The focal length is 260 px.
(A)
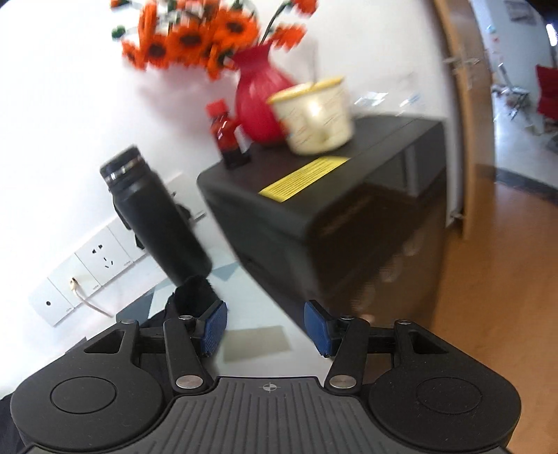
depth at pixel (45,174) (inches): 12.8
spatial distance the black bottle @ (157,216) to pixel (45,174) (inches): 9.5
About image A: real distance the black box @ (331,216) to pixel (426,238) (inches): 9.8
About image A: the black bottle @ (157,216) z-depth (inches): 14.5
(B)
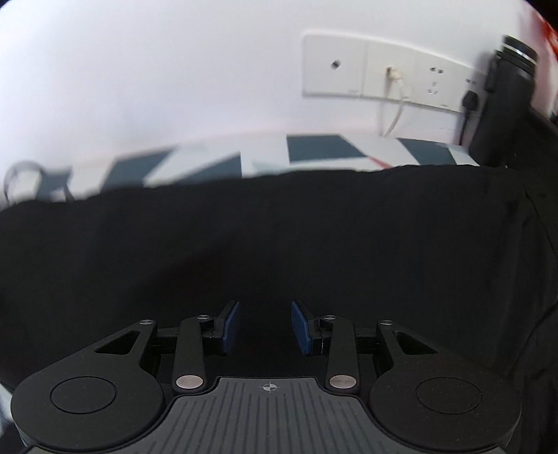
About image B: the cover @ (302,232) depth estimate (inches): 8.8
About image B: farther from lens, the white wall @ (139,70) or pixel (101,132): pixel (101,132)
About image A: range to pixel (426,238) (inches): 14.4
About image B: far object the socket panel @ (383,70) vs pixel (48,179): pixel (48,179)
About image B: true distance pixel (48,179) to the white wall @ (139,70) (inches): 10.5
